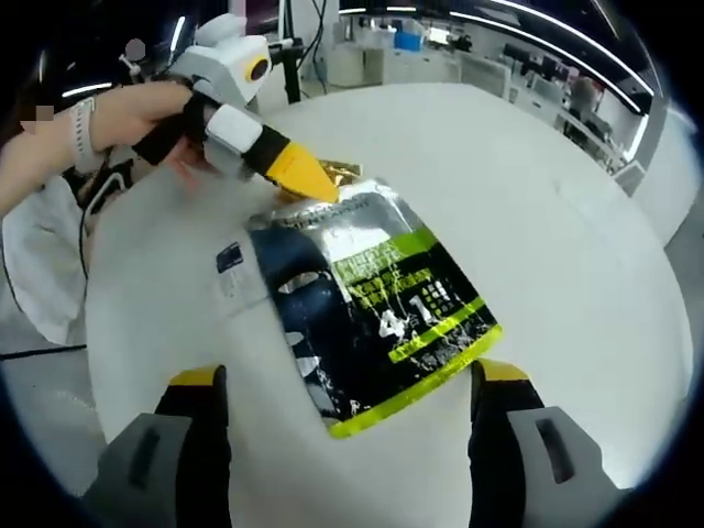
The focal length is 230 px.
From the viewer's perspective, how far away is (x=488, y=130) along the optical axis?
0.31 meters

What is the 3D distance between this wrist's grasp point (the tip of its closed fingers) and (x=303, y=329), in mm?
42

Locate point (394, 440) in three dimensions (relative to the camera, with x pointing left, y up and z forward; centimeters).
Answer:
(-2.4, -9.0, 9.4)

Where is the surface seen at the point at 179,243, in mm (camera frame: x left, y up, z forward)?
(152, 20, 170)

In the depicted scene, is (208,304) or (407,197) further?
(407,197)

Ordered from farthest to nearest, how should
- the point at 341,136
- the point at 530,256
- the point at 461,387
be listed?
the point at 341,136 > the point at 530,256 > the point at 461,387

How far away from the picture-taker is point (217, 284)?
0.15 metres

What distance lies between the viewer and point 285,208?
18.5 cm

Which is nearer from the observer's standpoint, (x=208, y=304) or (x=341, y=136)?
(x=208, y=304)

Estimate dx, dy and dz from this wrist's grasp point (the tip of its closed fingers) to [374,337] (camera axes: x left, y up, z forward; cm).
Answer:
(-0.3, 1.5, -0.1)

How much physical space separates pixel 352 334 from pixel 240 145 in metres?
0.13

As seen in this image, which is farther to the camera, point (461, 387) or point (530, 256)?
point (530, 256)

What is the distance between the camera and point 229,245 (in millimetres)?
165

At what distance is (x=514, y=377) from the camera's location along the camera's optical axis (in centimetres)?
6.9

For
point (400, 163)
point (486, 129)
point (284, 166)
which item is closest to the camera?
point (284, 166)

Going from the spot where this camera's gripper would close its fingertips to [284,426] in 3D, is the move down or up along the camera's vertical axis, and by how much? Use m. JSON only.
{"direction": "down", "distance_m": 0.029}

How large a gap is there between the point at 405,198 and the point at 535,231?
138mm

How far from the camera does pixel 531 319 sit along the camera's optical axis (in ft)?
0.41

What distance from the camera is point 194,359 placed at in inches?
4.56

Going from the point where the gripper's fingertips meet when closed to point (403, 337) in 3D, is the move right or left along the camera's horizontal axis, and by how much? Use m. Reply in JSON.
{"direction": "right", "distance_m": 0.020}

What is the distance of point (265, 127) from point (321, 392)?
0.517ft

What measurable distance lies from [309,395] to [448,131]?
365mm

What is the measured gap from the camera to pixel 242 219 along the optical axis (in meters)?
0.18

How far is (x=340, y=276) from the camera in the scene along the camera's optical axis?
5.83 inches

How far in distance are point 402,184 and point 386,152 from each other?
2.44 inches

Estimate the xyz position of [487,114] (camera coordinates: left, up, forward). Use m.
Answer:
(-0.315, 0.342, 0.377)
